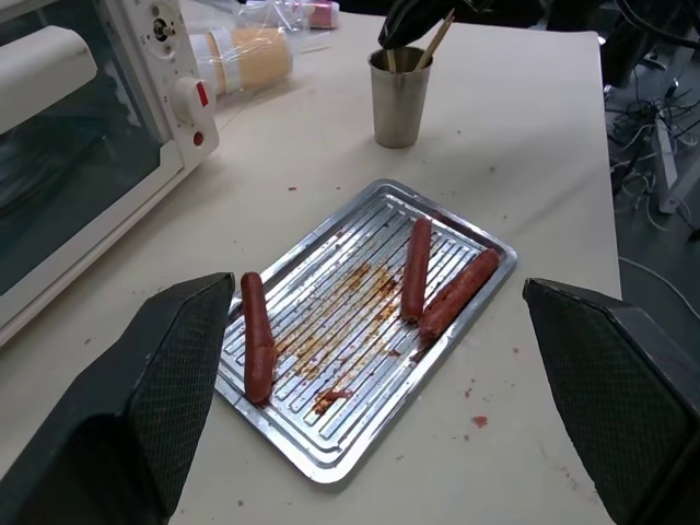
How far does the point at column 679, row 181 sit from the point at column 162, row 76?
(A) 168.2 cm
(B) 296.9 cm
(A)
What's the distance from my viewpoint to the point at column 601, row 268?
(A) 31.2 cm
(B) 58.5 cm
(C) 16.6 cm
(A)
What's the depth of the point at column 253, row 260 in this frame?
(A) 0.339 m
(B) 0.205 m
(A)
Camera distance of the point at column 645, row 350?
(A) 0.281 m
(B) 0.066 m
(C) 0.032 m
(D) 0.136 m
(B)
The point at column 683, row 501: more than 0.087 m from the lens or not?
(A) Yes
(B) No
(B)
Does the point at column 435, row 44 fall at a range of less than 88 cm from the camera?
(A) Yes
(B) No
(A)
